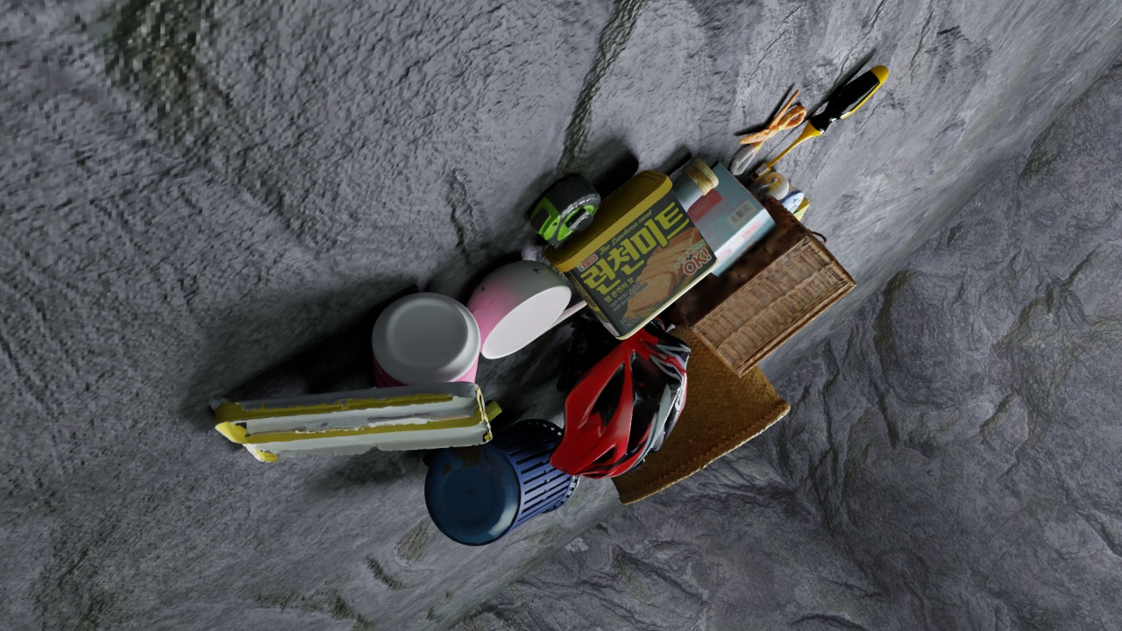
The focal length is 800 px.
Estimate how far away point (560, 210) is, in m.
0.69
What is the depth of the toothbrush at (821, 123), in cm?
97.0
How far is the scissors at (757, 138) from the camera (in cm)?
90.7
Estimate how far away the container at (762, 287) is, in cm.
100.5
